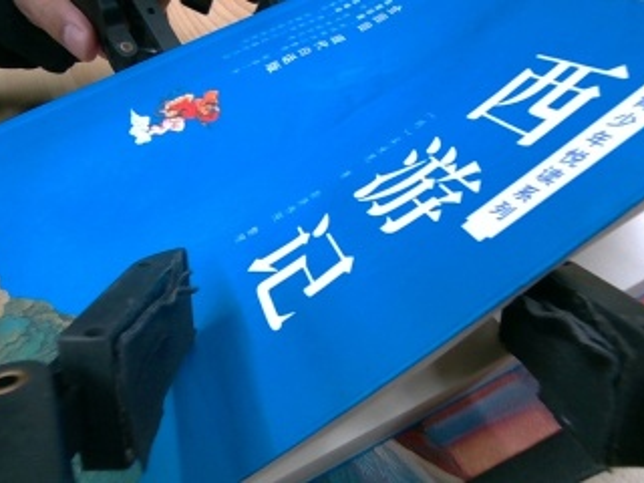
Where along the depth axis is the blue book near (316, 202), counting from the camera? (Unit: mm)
It's roughly 106 millimetres from the lens.

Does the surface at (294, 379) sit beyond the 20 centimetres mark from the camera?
No

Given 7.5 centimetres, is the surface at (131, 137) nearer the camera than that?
No

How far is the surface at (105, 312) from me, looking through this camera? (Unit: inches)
Its depth is about 2.6 inches.

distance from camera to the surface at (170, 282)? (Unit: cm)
8.3 centimetres from the camera.

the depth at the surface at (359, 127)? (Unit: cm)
Estimated at 12.7 centimetres.

